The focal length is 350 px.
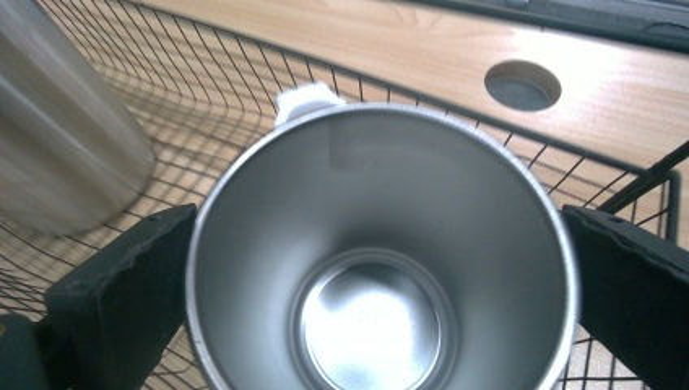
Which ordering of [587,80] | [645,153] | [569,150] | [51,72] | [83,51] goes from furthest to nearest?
[83,51], [587,80], [645,153], [51,72], [569,150]

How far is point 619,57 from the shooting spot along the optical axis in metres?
0.250

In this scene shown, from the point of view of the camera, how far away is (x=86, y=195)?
192mm

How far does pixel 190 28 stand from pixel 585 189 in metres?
0.318

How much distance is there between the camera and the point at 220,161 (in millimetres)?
226

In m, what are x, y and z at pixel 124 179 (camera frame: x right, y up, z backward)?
(-0.128, 0.009, -0.205)

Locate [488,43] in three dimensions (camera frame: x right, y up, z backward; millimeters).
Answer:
(110, 115, -267)

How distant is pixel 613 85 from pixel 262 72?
0.246 meters

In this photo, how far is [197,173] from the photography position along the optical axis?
222 millimetres

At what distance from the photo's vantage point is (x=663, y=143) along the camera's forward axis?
0.694 feet

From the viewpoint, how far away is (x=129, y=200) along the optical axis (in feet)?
0.693

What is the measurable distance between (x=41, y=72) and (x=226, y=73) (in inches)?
5.01

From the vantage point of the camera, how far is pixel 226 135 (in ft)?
0.777

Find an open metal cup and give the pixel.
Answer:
(382, 260)

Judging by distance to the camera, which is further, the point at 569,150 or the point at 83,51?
the point at 83,51

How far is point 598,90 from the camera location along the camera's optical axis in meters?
0.237

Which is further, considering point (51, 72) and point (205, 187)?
point (205, 187)

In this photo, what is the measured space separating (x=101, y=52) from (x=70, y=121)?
0.163m
